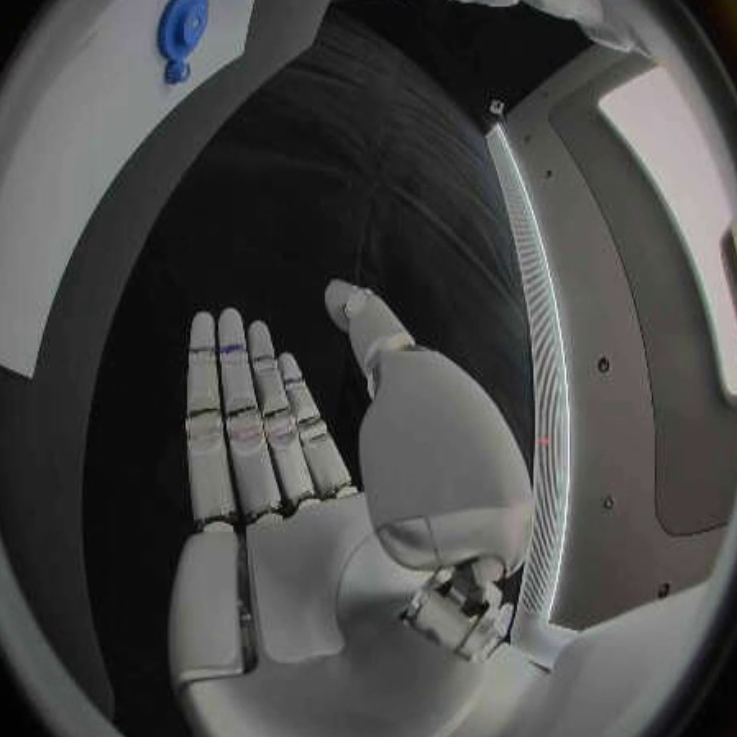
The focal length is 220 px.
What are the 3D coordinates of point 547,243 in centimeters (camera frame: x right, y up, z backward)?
(140.0, 77.1, -130.3)

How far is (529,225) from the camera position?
4.546ft

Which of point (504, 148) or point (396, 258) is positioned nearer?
point (396, 258)

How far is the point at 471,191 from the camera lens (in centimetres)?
111.2

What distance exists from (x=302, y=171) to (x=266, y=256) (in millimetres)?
310

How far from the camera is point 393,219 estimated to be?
76.7 cm

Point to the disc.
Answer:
(181, 23)

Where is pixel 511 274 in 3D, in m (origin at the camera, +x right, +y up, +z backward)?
(0.850, 0.441, -1.122)

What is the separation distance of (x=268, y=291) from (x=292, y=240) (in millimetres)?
151

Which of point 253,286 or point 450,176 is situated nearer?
point 253,286

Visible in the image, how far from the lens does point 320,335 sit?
22.83 inches

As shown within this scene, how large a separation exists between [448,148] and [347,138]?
0.814 metres

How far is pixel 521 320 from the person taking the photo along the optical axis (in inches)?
42.80

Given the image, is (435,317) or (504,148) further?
(504,148)

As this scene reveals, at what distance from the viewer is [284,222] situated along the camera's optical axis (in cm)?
56.9

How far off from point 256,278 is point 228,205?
0.211 metres

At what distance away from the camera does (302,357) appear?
54.7 centimetres

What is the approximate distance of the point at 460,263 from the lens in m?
0.900
